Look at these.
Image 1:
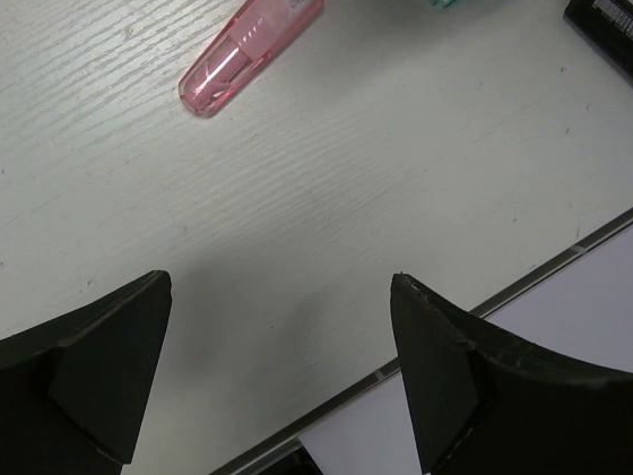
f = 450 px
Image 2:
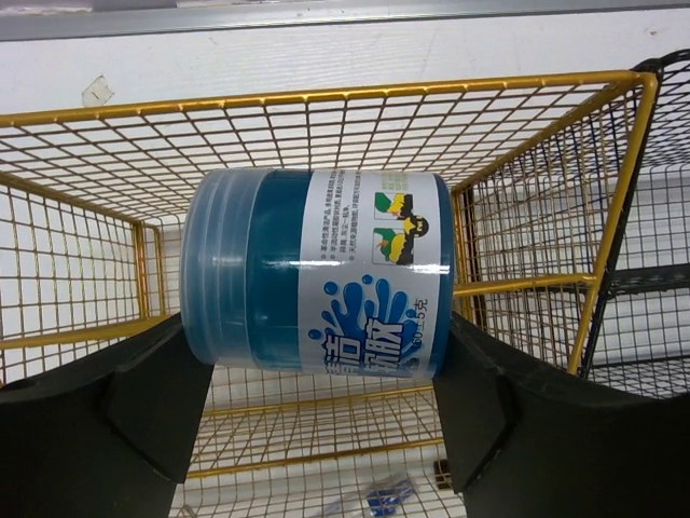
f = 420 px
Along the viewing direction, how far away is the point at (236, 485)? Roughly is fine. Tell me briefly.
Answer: About 359 millimeters from the camera.
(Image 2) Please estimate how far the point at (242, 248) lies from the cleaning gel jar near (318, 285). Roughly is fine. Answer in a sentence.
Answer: My estimate is 21 millimeters.
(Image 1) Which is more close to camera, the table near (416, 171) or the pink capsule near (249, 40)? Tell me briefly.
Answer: the pink capsule
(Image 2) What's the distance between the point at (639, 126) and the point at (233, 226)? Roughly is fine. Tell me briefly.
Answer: Estimated: 138 millimeters.
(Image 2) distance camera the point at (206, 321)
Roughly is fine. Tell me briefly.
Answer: Looks like 105 millimeters.
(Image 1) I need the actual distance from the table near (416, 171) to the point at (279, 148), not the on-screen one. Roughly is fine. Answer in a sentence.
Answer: I'd say 78 millimeters.
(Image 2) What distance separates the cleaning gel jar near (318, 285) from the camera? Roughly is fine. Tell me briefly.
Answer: Somewhere near 103 millimeters.
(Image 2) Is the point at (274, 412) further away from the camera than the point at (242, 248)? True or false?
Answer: True.
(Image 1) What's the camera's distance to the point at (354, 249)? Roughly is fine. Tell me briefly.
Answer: Depth: 251 millimeters.
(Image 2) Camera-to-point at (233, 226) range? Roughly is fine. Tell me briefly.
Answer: Depth: 105 millimeters.
